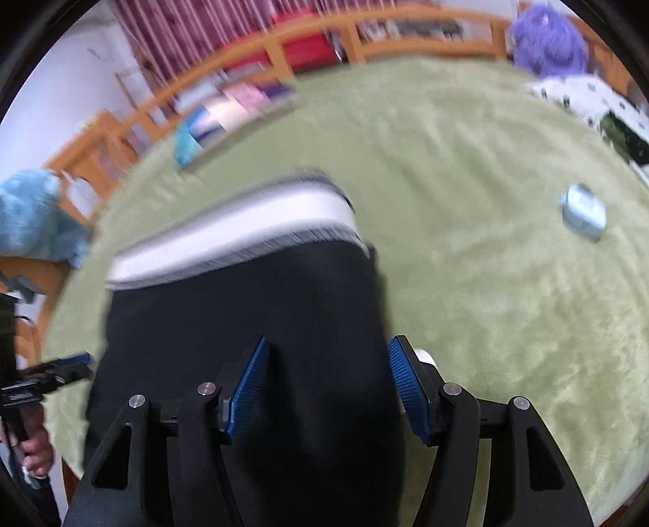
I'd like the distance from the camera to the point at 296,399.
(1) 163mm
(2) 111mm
2
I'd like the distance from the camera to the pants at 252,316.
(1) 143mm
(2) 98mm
1
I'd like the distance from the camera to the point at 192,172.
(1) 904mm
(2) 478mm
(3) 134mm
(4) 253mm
2
